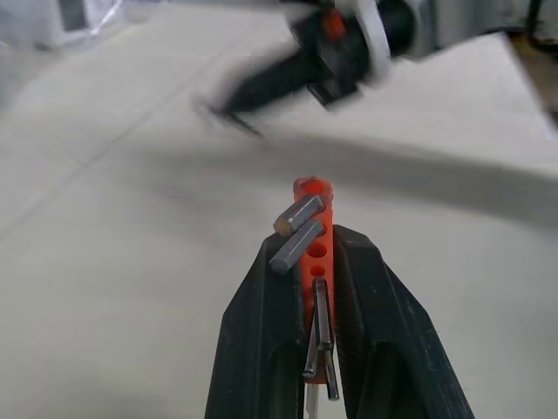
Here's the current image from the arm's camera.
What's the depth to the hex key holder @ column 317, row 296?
~7.3 cm
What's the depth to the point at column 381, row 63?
~18.4 cm
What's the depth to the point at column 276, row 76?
~19.8 cm
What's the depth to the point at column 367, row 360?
~5.9 cm
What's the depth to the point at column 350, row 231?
~8.7 cm
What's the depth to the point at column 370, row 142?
~31.4 cm
